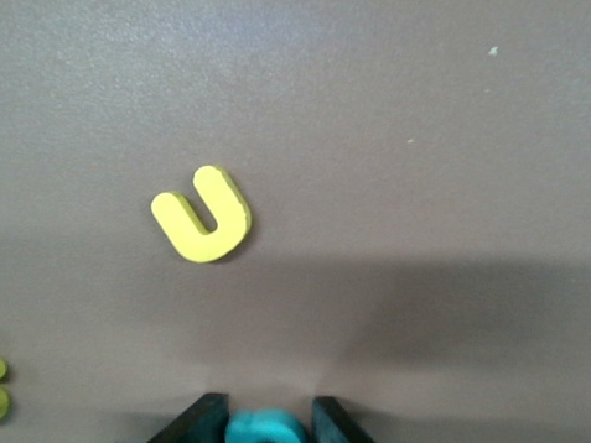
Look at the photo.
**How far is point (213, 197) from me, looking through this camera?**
136 mm

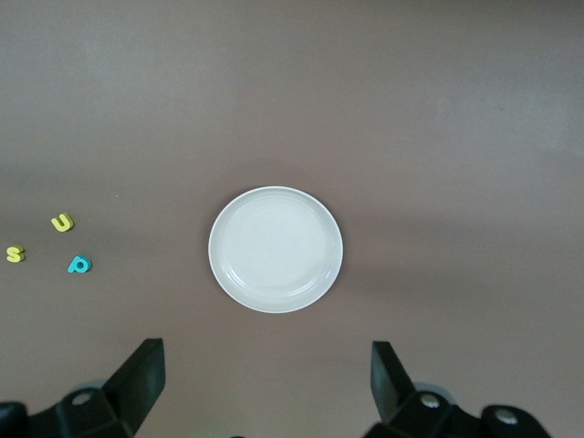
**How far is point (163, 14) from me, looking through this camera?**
466 mm

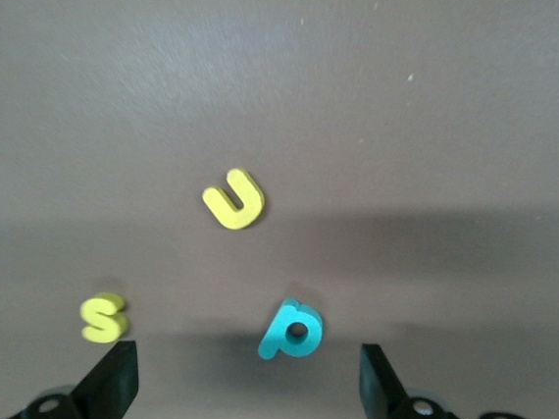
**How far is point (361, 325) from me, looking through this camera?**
185 mm

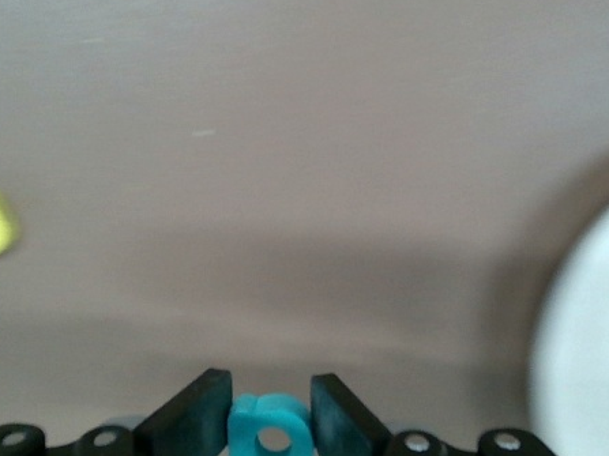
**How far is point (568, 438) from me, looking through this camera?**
238 mm

